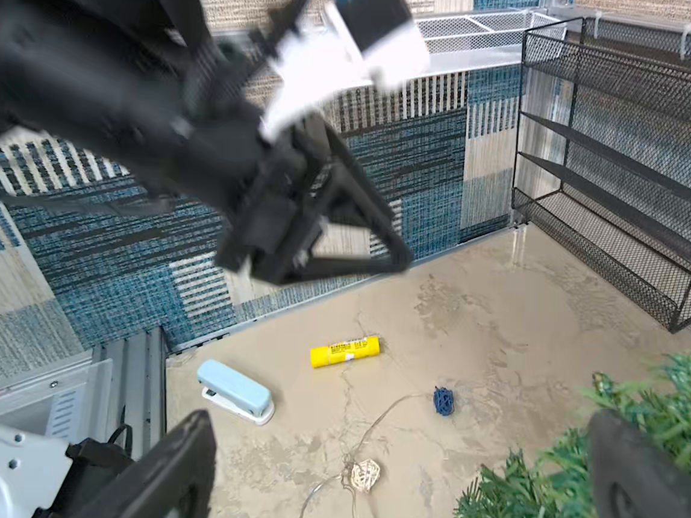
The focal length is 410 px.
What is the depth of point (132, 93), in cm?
17.2
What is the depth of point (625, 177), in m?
0.664
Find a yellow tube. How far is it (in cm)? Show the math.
Pixel: (339, 352)
Endpoints: (310, 358), (379, 344)
Size in pixels = √((379 − 310)² + (358 − 344)²) = 70 px
Actual size ≈ 9.9 cm
Depth = focal length × actual size / size in pixels = 410 × 9.9 / 70 = 58.0 cm
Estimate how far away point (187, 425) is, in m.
0.087
